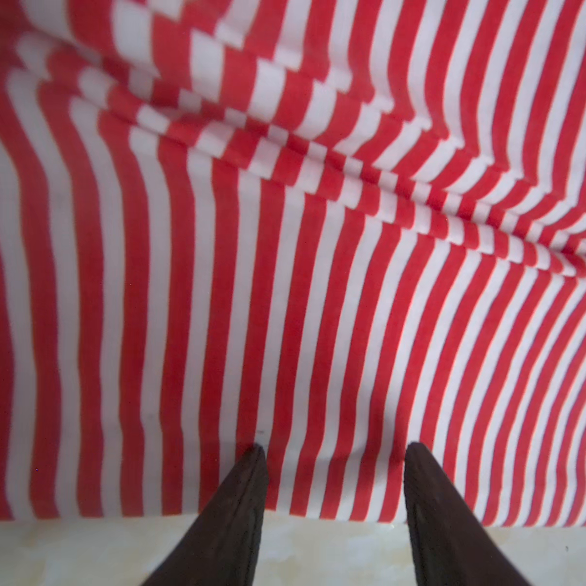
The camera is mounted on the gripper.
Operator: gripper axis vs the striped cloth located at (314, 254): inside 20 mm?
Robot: nope
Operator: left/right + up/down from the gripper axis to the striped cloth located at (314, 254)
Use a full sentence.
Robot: Aligning the claw with the striped cloth located at (314, 254) in the gripper's frame takes 0.4 cm left and 5.7 cm up.
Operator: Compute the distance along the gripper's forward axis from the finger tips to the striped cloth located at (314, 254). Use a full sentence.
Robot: The striped cloth located at (314, 254) lies ahead of the gripper tips, along the gripper axis, by 1.5 cm.
